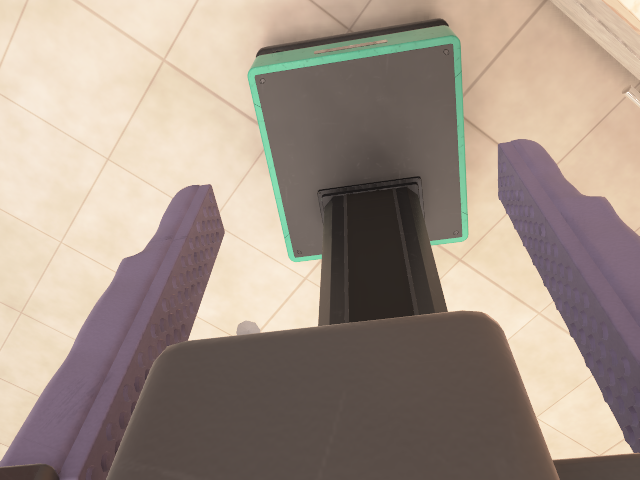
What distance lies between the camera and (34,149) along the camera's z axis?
4.701 feet

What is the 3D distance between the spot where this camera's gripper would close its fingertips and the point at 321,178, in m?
1.021

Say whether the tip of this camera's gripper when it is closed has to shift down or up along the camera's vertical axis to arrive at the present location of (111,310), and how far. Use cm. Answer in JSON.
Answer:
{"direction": "down", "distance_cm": 2.9}

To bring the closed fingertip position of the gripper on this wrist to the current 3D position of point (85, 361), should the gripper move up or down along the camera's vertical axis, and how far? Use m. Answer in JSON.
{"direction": "down", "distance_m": 0.037}

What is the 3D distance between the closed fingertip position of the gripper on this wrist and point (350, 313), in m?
0.685

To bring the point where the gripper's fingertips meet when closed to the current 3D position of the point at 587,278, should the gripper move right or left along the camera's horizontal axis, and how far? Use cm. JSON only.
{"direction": "right", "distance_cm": 3.7}

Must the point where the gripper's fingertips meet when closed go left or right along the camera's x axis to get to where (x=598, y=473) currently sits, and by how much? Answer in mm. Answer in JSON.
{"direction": "right", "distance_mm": 18}

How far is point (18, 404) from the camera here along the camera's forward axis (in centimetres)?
189.8

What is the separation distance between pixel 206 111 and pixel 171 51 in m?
0.153

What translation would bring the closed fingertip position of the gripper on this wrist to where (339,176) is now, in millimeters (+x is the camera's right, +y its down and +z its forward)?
(30, -115, 1012)

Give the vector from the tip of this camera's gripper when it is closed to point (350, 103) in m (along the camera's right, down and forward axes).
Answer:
(0.048, -0.245, 0.934)

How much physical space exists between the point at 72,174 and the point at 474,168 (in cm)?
100.8

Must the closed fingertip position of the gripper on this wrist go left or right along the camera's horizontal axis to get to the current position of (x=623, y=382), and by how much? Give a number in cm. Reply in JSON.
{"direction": "right", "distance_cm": 3.7}

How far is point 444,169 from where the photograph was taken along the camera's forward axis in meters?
1.164

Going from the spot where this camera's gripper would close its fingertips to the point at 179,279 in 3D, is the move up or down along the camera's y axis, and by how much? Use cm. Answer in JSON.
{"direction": "down", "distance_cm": 2.4}

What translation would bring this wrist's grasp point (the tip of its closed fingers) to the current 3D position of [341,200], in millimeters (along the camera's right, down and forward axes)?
(33, -65, 993)

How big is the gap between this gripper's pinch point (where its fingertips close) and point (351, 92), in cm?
96.1

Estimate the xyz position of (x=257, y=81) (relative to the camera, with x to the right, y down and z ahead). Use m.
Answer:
(-0.117, -0.298, 1.086)

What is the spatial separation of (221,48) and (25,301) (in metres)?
0.958

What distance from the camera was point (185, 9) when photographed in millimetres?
1254
